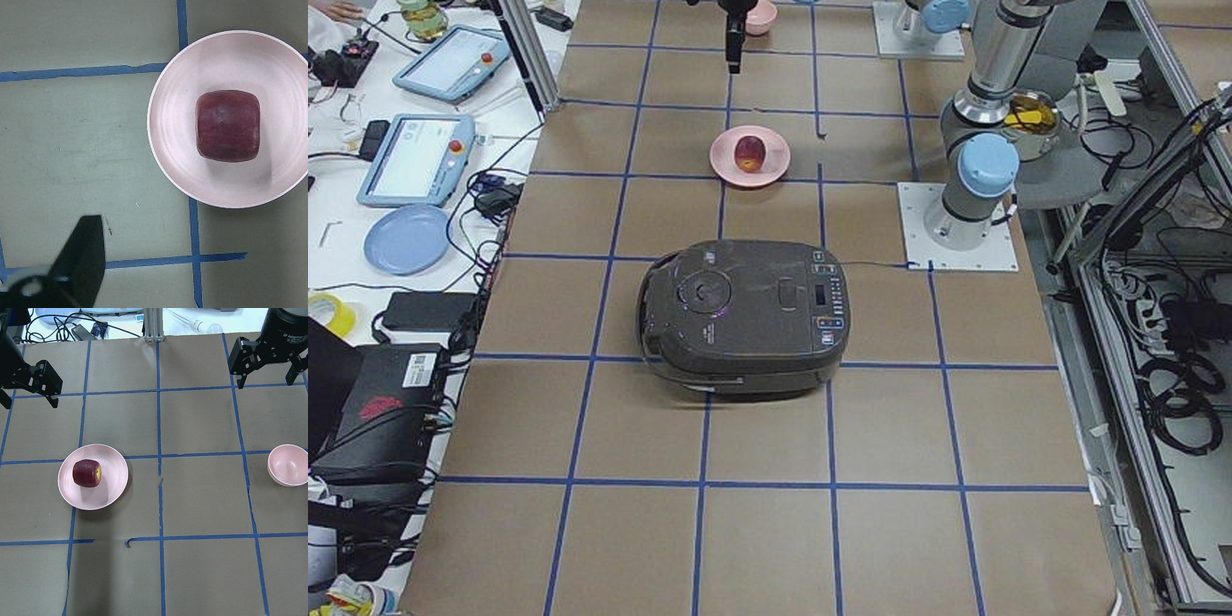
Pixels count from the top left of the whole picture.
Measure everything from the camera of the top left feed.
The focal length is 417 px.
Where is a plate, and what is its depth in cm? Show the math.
Pixel: (173, 157)
Edge pixels: (237, 30), (237, 208)
Size in the image = 208 - 30 = 178 px
Physical size ≈ 19.6 cm
Depth = focal length · physical size / size in the image = 417 · 19.6 / 178 = 45.9 cm
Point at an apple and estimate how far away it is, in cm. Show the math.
Pixel: (228, 125)
Edge pixels: (228, 90), (228, 161)
Size in the image = 161 - 90 = 71 px
Physical size ≈ 7.0 cm
Depth = focal length · physical size / size in the image = 417 · 7.0 / 71 = 41.1 cm
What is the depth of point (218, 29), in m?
0.454
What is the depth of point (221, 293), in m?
0.521
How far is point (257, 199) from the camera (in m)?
0.471
